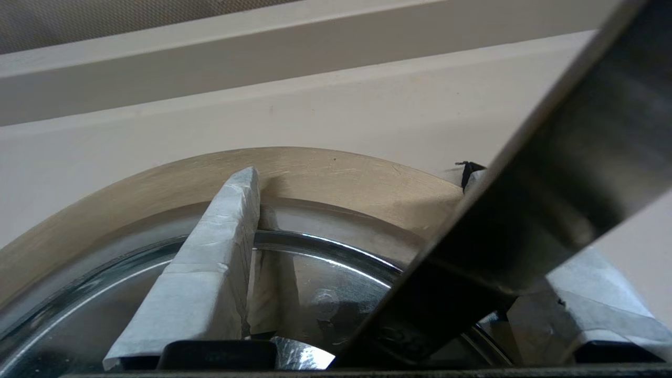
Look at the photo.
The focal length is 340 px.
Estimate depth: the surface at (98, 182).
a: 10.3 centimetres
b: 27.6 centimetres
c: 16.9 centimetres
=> c: 16.9 centimetres
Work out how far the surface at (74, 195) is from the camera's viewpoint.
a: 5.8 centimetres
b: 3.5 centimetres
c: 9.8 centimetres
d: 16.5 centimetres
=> d: 16.5 centimetres
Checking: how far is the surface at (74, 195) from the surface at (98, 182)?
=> 1.2 centimetres
